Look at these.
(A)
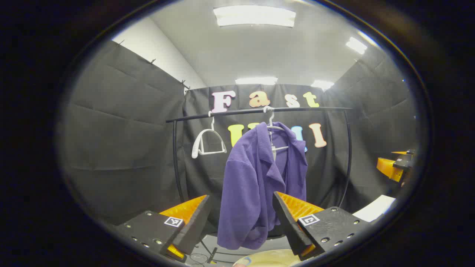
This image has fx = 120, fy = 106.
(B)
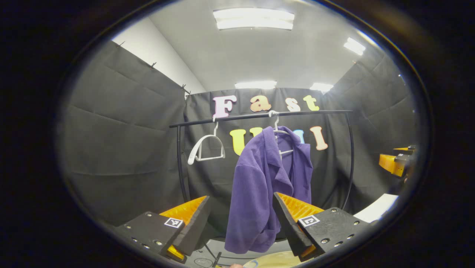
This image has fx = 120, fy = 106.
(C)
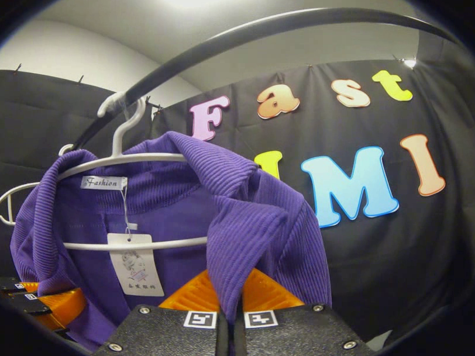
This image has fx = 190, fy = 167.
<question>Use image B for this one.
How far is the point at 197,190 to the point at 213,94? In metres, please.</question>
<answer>about 1.43 m</answer>
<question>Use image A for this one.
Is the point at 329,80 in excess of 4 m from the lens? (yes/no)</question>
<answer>no</answer>
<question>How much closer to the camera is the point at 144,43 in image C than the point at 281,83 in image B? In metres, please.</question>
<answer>1.18 m</answer>
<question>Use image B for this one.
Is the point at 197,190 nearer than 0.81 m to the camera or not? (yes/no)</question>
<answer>no</answer>
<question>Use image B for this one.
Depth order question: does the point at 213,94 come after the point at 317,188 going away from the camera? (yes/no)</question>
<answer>yes</answer>
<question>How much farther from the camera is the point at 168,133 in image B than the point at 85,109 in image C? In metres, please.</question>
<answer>0.33 m</answer>
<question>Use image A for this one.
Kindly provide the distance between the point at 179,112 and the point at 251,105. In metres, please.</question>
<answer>about 0.94 m</answer>
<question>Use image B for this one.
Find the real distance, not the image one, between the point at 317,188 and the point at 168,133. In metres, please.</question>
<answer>about 1.72 m</answer>
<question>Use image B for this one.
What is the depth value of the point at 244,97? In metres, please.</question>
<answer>about 1.52 m</answer>
